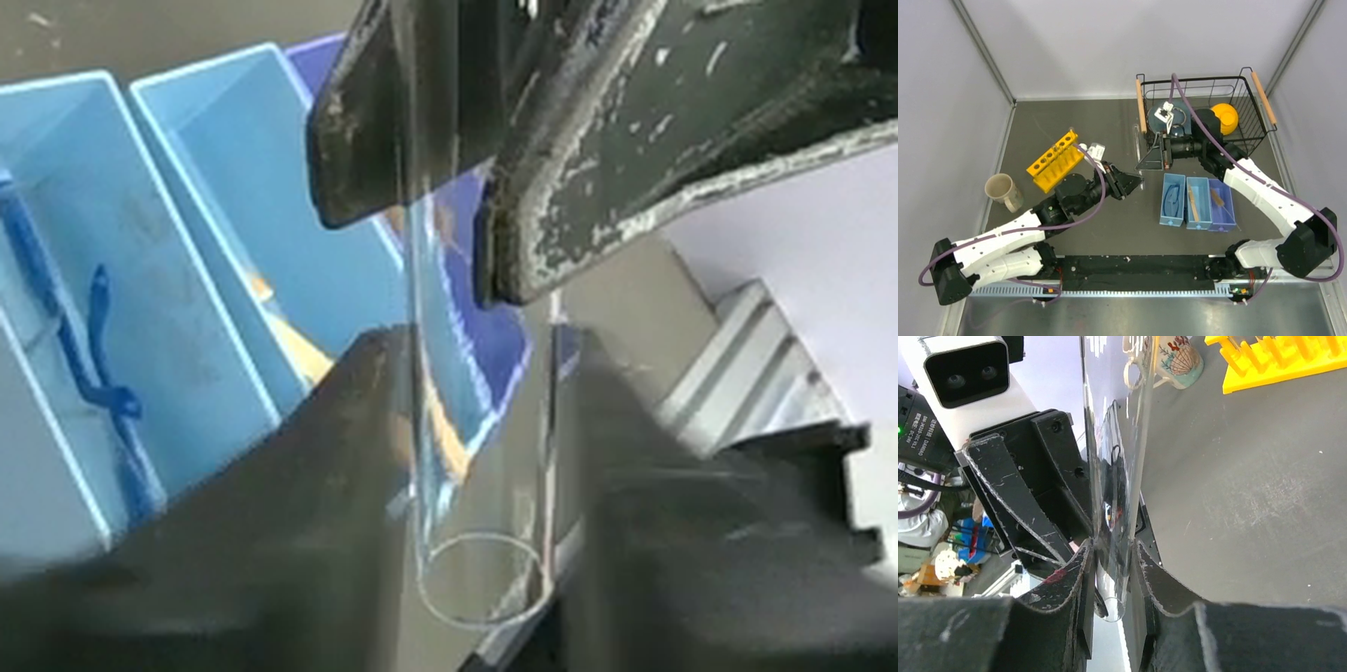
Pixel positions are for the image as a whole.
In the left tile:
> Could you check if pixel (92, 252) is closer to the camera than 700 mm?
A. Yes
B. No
A
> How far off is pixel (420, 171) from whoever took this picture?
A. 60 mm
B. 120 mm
B
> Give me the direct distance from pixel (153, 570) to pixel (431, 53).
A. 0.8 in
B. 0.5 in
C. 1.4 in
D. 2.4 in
D
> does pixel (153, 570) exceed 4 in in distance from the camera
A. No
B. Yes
A
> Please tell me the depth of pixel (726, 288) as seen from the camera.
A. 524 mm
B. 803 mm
B
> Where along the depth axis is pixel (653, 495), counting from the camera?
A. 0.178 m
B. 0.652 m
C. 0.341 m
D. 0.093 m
D
